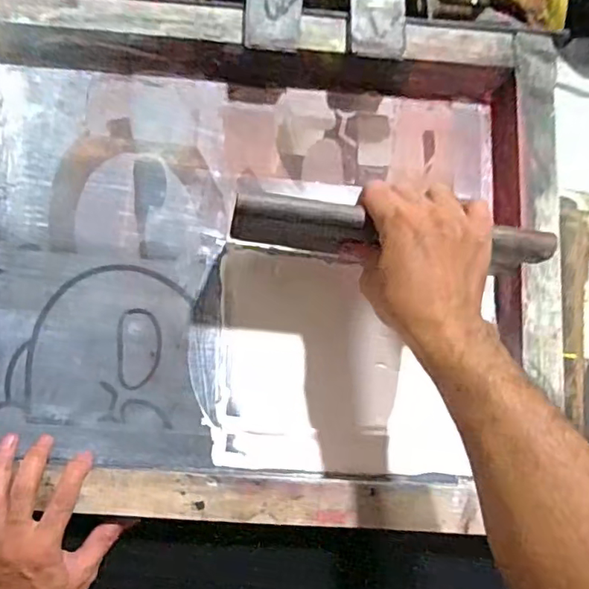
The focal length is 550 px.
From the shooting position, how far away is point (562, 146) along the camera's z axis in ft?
5.433

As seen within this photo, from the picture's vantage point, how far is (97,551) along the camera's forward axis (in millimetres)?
420

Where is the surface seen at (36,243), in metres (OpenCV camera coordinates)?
(-0.247, -0.047, 0.517)

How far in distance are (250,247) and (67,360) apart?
0.203 metres

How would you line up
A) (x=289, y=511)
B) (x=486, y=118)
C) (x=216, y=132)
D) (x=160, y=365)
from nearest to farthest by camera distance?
(x=289, y=511)
(x=160, y=365)
(x=216, y=132)
(x=486, y=118)

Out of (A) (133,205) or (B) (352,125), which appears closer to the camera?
(A) (133,205)

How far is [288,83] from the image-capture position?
60.3 centimetres

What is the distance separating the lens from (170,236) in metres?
0.539

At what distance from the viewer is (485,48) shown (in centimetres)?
61.4

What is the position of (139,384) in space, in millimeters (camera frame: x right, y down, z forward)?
(-143, 83, 490)

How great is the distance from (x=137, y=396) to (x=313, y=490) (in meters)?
0.179

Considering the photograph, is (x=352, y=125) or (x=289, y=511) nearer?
(x=289, y=511)

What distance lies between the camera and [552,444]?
32.3 centimetres

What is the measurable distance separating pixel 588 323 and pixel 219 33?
126.9cm

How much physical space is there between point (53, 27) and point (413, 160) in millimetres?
366

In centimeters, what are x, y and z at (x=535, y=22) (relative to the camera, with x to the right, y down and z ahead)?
(25.5, -28.5, 71.1)

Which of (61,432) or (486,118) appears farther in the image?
(486,118)

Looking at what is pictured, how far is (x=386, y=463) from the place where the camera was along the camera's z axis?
50.3 cm

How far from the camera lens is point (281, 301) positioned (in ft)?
1.754

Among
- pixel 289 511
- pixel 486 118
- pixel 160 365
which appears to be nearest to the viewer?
pixel 289 511

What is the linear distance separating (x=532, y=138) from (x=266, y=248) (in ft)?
0.877

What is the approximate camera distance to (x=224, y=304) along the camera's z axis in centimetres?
52.5

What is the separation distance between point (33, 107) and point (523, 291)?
1.634 ft
